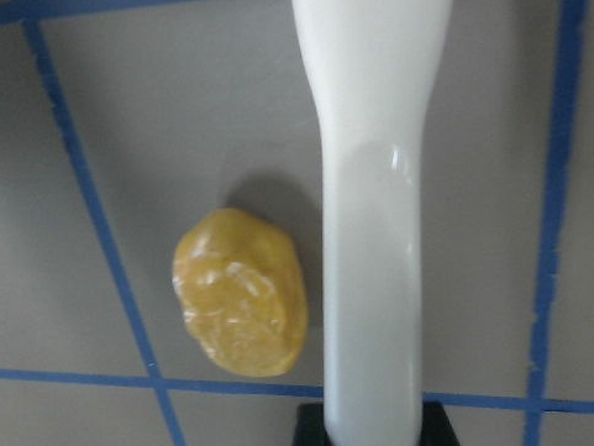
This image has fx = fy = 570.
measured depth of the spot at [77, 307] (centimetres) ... 36.8
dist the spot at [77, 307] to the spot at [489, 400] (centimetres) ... 25.8
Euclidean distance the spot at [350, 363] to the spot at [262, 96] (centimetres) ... 16.4
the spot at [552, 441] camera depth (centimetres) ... 32.8
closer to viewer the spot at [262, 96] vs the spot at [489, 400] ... spot at [262, 96]
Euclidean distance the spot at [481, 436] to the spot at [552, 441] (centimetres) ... 4.1
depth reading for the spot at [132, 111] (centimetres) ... 28.6
